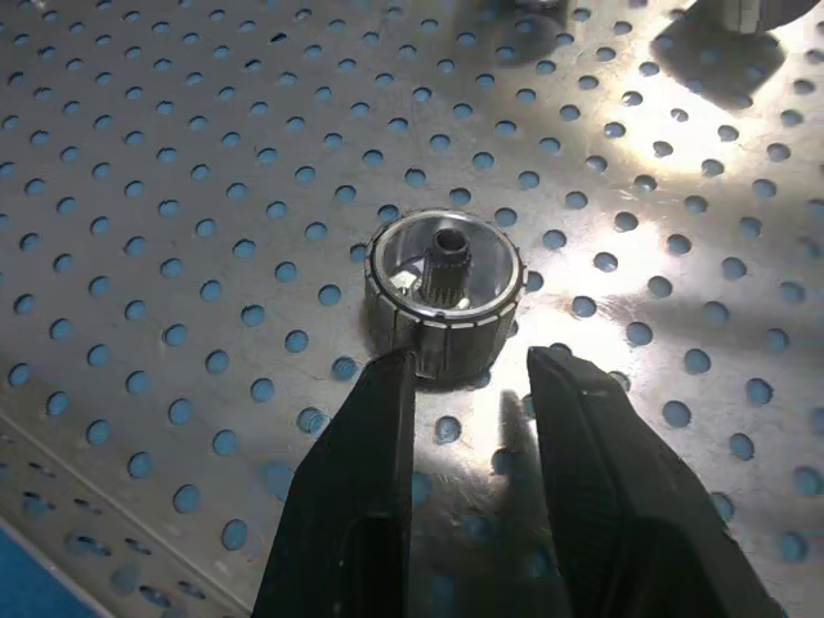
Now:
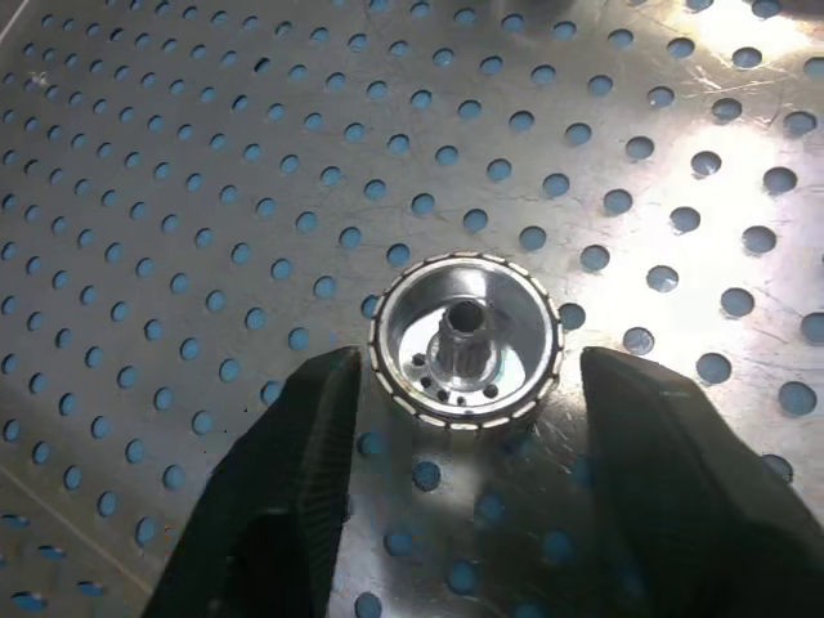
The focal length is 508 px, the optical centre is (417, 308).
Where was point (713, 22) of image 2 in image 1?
[657, 86]
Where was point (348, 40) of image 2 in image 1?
[362, 35]
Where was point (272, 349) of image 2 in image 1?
[259, 276]
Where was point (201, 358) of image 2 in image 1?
[184, 276]
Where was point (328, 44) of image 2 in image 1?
[344, 35]
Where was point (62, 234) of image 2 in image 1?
[44, 146]
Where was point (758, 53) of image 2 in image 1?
[687, 114]
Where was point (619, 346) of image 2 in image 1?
[569, 310]
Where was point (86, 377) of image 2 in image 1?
[53, 281]
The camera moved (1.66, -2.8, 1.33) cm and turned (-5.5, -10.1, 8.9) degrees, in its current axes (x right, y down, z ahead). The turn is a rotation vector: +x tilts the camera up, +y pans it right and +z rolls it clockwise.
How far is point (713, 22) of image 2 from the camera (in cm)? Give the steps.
Same point in image 1: (657, 86)
Lens distortion: small
Corrected for the turn = (657, 86) rotated by (5.5, 10.1, -8.9) degrees = (746, -51)
Shift in y = -51 - 22 = -73 px
Pixels from centre = -51 - 308 = -359 px
Depth = (focal length × move down - pixels from centre × move ahead) / shift = (508 × (-2.8) - (-359) × 1.33) / (-73) = (-1422.4 - (-477.47)) / (-73) = -944.93 / (-73) = 12.9 cm
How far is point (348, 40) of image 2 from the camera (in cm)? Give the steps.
Same point in image 1: (362, 35)
Lens distortion: small
Corrected for the turn = (362, 35) rotated by (5.5, 10.1, -8.9) degrees = (403, -22)
Shift in y = -22 - 40 = -62 px
Pixels from centre = -22 - 308 = -330 px
Depth = (focal length × move down - pixels from centre × move ahead) / shift = (508 × (-2.8) - (-330) × 1.33) / (-62) = (-1422.4 - (-438.9)) / (-62) = -983.5 / (-62) = 15.9 cm
